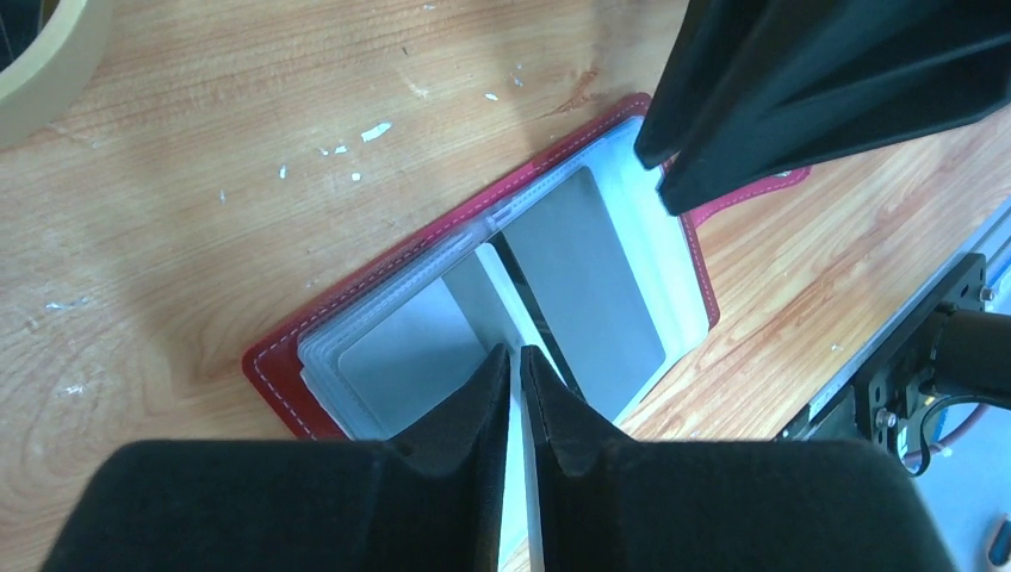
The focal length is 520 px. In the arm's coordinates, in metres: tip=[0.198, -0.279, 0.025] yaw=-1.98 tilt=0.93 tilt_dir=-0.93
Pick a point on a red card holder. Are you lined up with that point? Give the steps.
Red card holder: pixel (272, 366)
Spot straight below the gripper: (480, 343)
Gap right in the image ≈ -0.062 m
Gap up in the image ≈ 0.002 m
Image right, in the arm's axes = (cos(yaw), sin(yaw)) = (cos(-1.98), sin(-1.98)) = (-0.398, -0.917)
Image up, in the arm's axes = (-sin(yaw), cos(yaw)) = (0.917, -0.398)
Move = gap right · image right + gap up · image up = -0.062 · (-0.398, -0.917) + 0.002 · (0.917, -0.398) = (0.027, 0.056) m
Goal = tip + move = (0.198, -0.279) + (0.027, 0.056) = (0.225, -0.223) m
Length of the move = √(0.027² + 0.056²) = 0.062 m
Lined up (within 0.02 m)? 0.062 ≥ 0.02, so no
